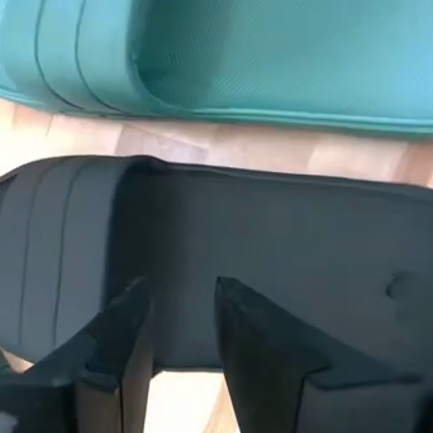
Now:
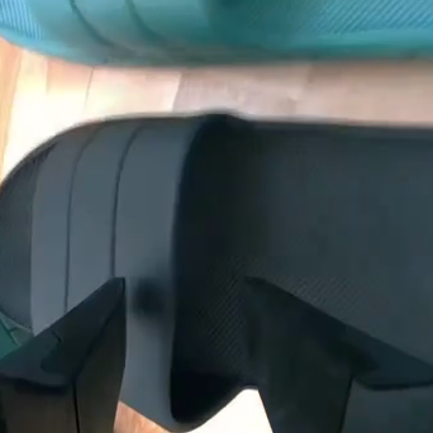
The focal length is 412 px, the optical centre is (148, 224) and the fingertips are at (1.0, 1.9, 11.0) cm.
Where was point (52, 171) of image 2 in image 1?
[16, 193]
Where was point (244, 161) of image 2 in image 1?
[162, 193]
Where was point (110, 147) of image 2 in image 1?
[63, 176]
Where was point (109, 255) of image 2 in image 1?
[58, 267]
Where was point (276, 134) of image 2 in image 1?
[185, 173]
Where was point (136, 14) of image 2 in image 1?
[87, 84]
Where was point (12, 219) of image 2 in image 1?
out of view
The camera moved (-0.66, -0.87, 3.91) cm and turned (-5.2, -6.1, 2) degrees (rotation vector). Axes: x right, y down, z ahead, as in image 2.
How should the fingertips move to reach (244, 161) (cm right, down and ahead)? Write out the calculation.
Same point in image 1: (162, 193)
Lens distortion: small
Without the rotation = (162, 193) rotated by (5.2, 6.1, -2) degrees = (205, 153)
Parallax in x = 205 - 244 = -39 px
Pixels from centre = 205 - 148 = 57 px
Depth = (focal length · move right - pixels from centre · move ahead) / parallax = (412 · (-0.66) - 57 · 3.91) / (-39) = (-271.92 - 222.87) / (-39) = -494.79 / (-39) = 12.7 cm
Right of the camera = (x - centre x) · depth / focal length = (244 - 148) · 12.7 / 412 = 3.0 cm
Down from the camera = (y - centre y) · depth / focal length = (161 - 224) · 12.7 / 412 = -1.9 cm
From the fingertips = (right, down, depth) - fingertips = (3.0, -1.9, 12.7) - (1.0, 1.9, 11.0) = (2.0, -3.8, 1.7) cm
Between the fingers? no
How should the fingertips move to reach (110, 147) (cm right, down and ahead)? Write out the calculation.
Same point in image 1: (63, 176)
Lens distortion: small
Without the rotation = (63, 176) rotated by (5.2, 6.1, -2) degrees = (105, 141)
Parallax in y = 141 - 147 = -6 px, too small to triangulate
Depth ≈ 11.9 cm
Right of the camera = (x - centre x) · depth / focal length = (110 - 148) · 11.9 / 412 = -1.1 cm
Down from the camera = (y - centre y) · depth / focal length = (147 - 224) · 11.9 / 412 = -2.2 cm
From the fingertips = (right, down, depth) - fingertips = (-1.1, -2.2, 11.9) - (1.0, 1.9, 11.0) = (-2.1, -4.1, 0.9) cm
Between the fingers? no
